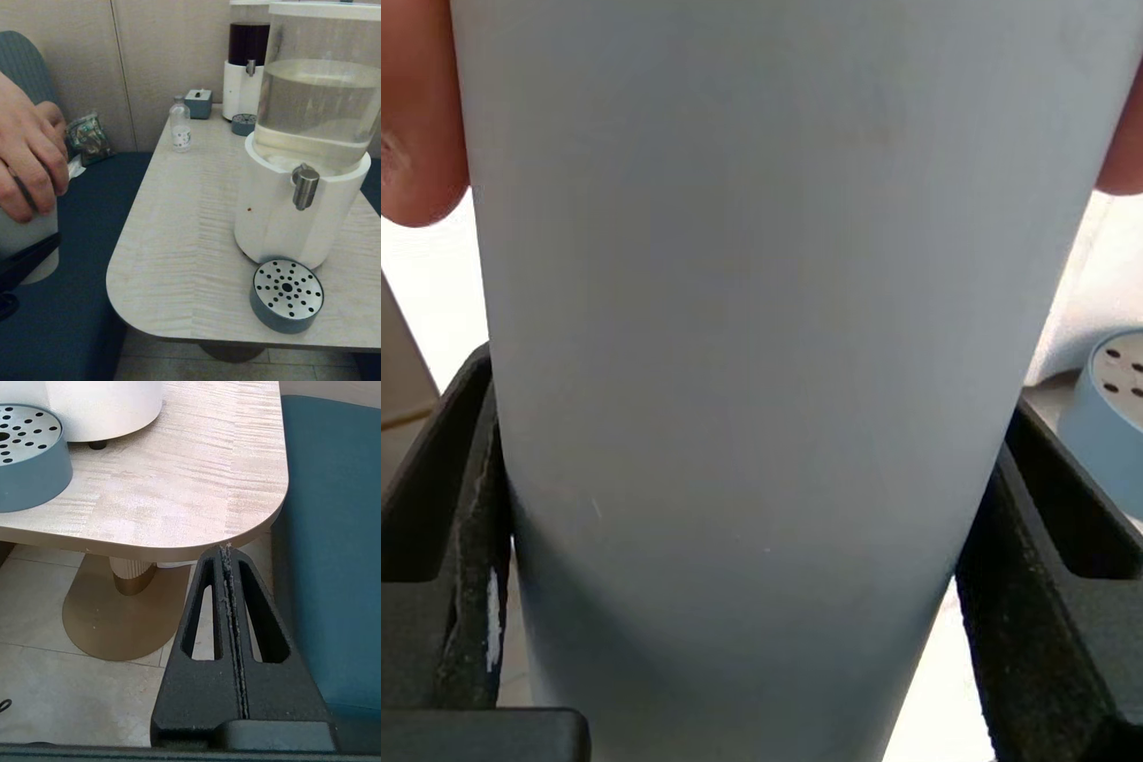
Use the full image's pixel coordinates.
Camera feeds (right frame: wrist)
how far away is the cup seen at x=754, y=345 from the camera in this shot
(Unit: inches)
2.7 inches
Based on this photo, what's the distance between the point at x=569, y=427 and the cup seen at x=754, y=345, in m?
0.024 meters
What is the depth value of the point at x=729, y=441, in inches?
3.0 inches
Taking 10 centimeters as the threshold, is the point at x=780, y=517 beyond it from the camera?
no
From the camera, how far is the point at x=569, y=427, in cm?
7.9 centimeters
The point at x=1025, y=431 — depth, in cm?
11.1 centimeters
